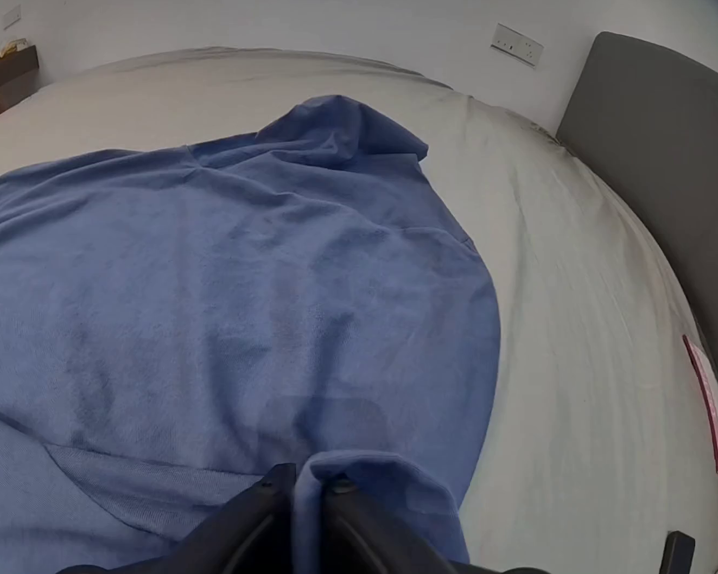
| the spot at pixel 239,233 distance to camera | 16.8 cm |
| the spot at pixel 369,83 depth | 58.6 cm |
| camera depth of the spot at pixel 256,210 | 18.4 cm |
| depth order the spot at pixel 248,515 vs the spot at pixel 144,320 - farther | The spot at pixel 144,320 |
